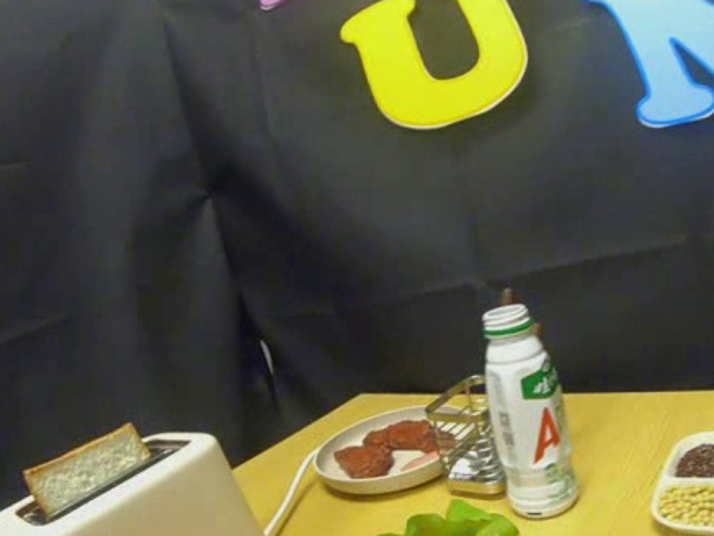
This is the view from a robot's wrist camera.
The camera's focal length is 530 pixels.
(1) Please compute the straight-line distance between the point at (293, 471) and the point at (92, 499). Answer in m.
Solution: It comes to 0.383 m.
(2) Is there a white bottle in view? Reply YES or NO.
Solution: YES
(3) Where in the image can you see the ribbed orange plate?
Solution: The camera can't see the ribbed orange plate from here.
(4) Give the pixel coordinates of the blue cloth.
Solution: There isn't a blue cloth in this view.
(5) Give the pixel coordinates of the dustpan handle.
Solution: This photo doesn't show any dustpan handle.
